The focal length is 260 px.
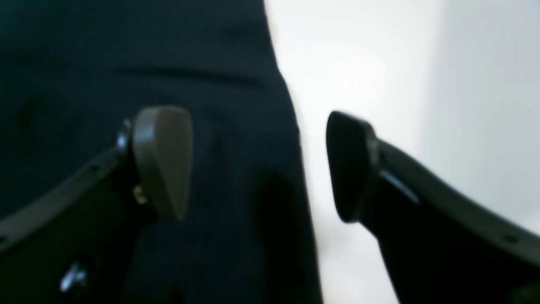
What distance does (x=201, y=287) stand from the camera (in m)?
0.156

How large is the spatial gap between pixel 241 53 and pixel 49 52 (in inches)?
5.06

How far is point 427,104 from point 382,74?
0.034 metres

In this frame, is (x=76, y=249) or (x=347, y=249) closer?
(x=76, y=249)

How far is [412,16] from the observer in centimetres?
18.2

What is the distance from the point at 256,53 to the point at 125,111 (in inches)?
3.72

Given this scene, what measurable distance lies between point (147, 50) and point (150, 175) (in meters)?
0.130

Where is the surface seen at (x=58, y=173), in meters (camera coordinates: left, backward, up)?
(0.133, -0.160, -0.014)

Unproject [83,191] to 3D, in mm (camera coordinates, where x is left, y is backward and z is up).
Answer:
(46, -63, -10)

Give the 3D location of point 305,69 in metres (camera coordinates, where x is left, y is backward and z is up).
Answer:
(-0.023, -0.175, 0.055)

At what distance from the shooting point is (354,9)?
181 millimetres

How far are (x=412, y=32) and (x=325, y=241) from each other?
150 millimetres

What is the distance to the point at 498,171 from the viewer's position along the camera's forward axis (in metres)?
0.172

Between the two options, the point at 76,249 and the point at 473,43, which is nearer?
the point at 76,249

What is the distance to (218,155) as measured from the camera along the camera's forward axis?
16.6 cm

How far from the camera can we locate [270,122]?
0.170 m

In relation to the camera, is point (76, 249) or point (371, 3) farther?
point (371, 3)

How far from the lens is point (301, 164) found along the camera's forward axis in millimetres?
167

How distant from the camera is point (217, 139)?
0.547 feet

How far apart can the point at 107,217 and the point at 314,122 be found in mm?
130

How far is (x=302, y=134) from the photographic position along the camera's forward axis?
170mm
